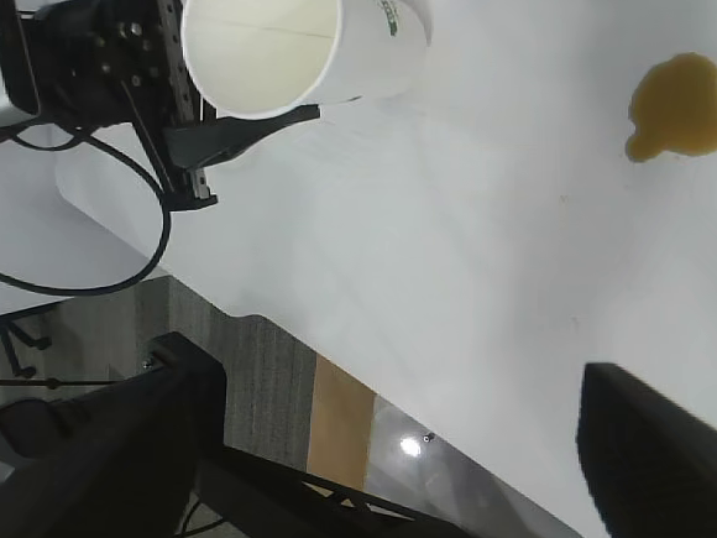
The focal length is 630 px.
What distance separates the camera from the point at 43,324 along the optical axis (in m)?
2.84

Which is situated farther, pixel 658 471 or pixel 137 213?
pixel 137 213

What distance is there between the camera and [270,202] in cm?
48.5

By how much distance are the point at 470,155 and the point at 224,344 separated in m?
1.74

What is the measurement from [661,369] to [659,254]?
0.06 metres

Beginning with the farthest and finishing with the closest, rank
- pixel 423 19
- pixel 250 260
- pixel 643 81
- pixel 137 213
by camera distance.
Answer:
1. pixel 137 213
2. pixel 250 260
3. pixel 423 19
4. pixel 643 81

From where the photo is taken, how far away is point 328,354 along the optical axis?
1.554 ft

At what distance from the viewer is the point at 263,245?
498 mm

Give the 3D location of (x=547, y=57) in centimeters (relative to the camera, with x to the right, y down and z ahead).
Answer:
(9.8, -11.0, 32.5)

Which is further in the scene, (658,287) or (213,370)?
(213,370)

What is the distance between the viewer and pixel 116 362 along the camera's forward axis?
2.48 metres

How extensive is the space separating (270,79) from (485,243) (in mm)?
155

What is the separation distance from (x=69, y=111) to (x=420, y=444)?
0.53 metres

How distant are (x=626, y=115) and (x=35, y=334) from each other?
305.4 cm

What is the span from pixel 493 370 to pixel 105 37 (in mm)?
272

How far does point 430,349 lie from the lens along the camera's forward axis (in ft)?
1.34

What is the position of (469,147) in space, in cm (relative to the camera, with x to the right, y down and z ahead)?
(6.4, -7.0, 36.4)

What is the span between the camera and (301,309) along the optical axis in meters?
0.48

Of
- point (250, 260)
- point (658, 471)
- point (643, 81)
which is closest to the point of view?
point (658, 471)

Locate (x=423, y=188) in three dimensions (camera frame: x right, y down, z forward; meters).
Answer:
(0.040, -0.050, 0.390)

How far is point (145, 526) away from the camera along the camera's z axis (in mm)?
101

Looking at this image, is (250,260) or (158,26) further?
(250,260)

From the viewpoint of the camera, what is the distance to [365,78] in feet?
1.01
